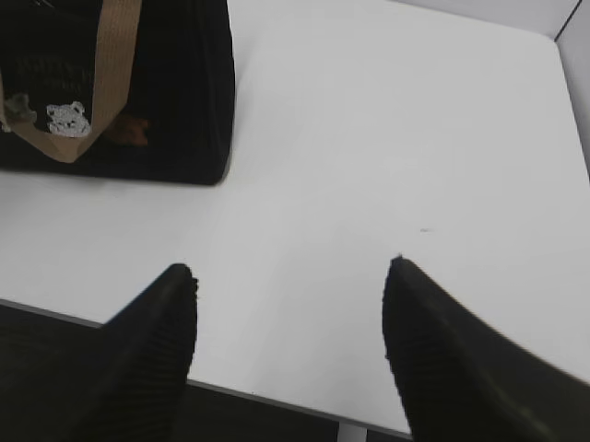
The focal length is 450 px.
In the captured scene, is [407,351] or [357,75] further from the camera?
[357,75]

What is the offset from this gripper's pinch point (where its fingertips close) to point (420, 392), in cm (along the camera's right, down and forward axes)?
(2.7, 1.4, -2.5)

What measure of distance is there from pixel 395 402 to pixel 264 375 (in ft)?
0.323

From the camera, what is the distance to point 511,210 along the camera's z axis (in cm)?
43.2

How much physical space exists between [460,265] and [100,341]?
36.5 cm

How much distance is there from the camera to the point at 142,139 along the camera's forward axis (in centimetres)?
39.7

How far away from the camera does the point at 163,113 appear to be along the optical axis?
14.93 inches

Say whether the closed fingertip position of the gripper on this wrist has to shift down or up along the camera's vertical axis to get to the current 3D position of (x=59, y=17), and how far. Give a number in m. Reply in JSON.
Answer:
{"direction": "up", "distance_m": 0.149}

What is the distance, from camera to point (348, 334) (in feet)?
1.180

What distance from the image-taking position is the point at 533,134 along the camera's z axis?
483 millimetres

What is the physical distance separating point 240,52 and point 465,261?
1.090 feet

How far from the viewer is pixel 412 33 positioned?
0.555 meters

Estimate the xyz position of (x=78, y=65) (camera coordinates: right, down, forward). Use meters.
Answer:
(-0.155, -0.099, 0.325)

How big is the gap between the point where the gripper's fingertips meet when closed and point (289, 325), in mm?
250

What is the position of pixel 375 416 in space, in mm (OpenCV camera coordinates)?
(57, 154, 329)

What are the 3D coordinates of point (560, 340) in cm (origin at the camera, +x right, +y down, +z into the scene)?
(21.2, 11.0, 36.9)

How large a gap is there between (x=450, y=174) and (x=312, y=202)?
143 mm

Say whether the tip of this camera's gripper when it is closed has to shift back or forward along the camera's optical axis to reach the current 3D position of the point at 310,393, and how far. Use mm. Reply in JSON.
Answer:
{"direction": "forward", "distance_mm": 214}

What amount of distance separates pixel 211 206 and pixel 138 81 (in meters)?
0.123

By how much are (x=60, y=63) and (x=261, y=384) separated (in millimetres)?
273

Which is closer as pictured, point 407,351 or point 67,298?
point 407,351

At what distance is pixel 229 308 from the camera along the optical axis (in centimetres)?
36.5

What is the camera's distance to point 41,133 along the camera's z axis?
36.2cm

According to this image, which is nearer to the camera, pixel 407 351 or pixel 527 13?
pixel 407 351

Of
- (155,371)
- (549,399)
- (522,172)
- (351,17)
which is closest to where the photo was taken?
(549,399)

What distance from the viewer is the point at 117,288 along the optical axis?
0.369 metres

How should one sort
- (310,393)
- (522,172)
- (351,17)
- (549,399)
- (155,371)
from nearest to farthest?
(549,399)
(155,371)
(310,393)
(522,172)
(351,17)
